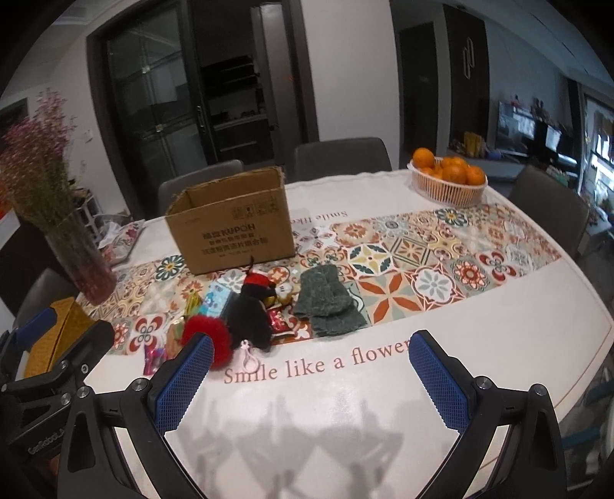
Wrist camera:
Prompt: Please compute the straight-line distance between the cardboard box at (222,222) and the red pompom at (212,326). (Unit: cm) Leave out the unit.
Response: 19.1

Prompt: Tell me the width of the green knit cloth at (325,302) in the real world. (Unit: cm) Leave out the unit.
Response: 8.7

